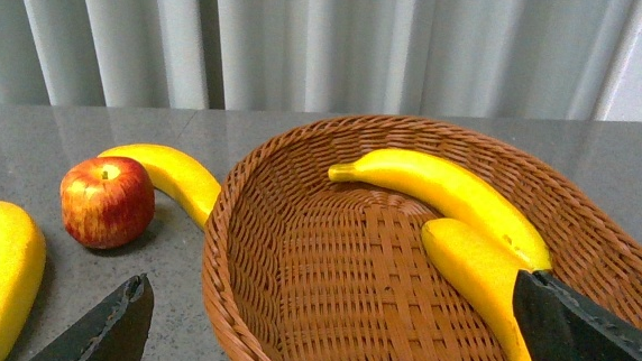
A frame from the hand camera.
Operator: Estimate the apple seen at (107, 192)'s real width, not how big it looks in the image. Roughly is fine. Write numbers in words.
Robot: Seven centimetres
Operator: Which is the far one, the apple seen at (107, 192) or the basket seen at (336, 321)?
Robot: The apple
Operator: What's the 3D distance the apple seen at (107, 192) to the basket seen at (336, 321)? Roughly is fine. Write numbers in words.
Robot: Nineteen centimetres
